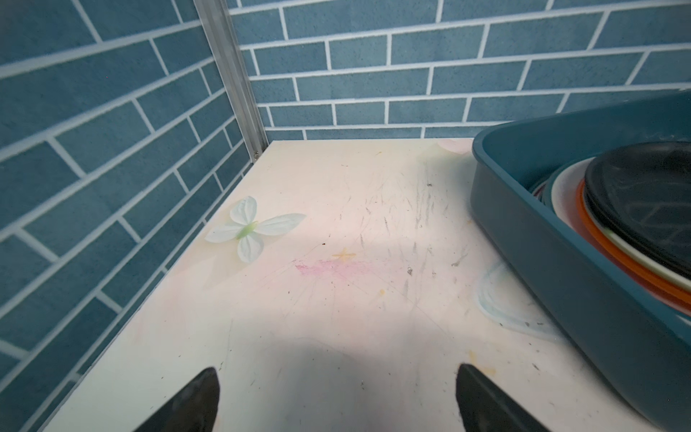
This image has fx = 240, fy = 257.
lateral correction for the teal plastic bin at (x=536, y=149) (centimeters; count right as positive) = 21.2
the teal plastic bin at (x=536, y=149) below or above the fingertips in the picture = above
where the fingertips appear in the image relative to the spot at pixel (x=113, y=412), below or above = above
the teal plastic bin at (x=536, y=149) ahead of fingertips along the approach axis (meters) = 0.198
